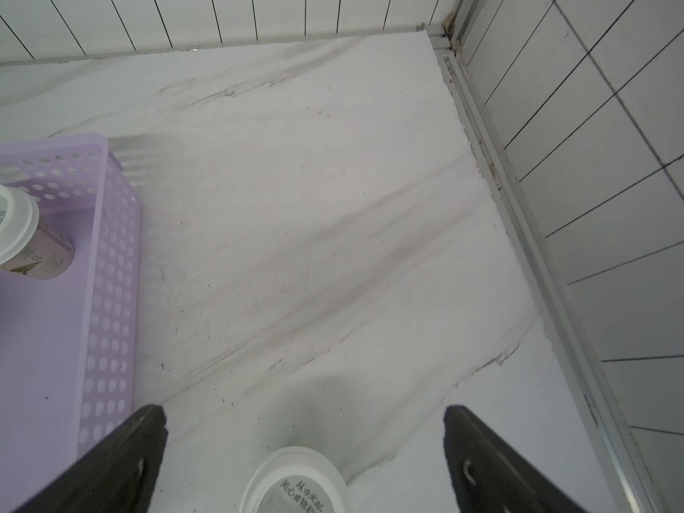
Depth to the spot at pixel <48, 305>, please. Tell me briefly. I'd say 253 millimeters.
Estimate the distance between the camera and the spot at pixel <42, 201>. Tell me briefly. 269 millimeters or so.
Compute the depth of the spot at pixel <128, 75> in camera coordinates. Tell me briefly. Roughly 371 millimeters.
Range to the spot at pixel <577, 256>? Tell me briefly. About 372 millimeters.
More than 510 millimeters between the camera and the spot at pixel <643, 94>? no
